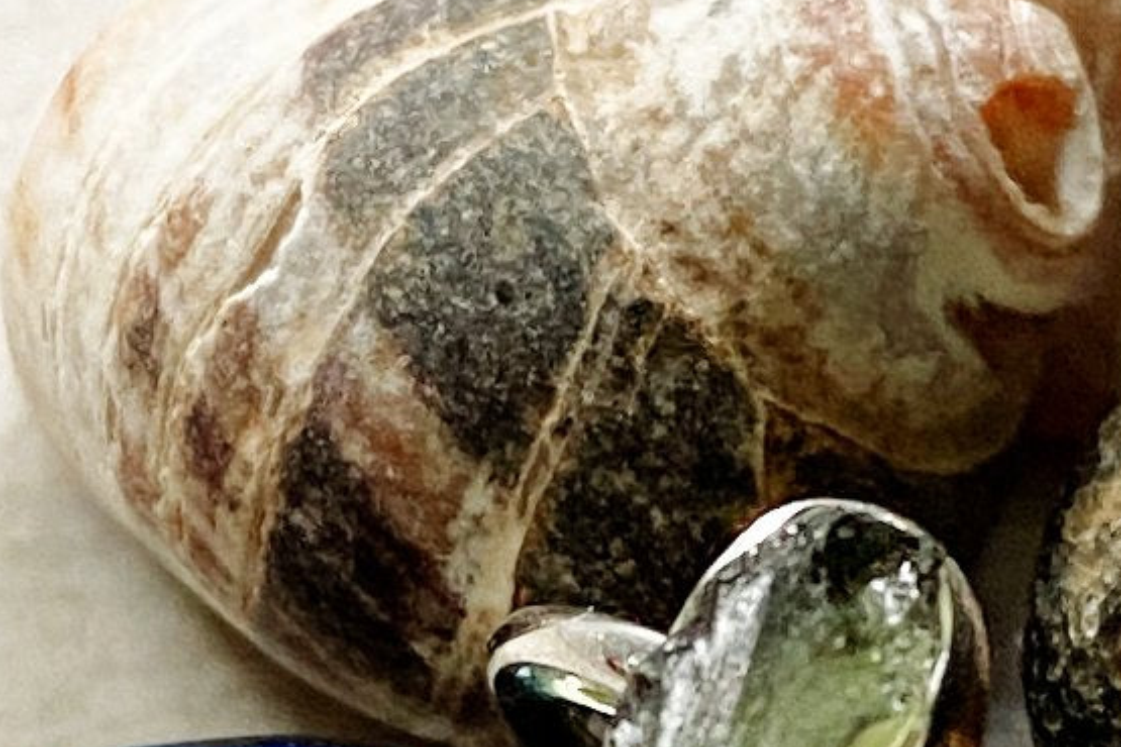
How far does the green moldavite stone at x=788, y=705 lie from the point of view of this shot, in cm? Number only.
9.5
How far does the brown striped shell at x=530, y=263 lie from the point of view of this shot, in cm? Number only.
10.9
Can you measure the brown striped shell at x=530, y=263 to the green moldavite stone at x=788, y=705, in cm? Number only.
1.8
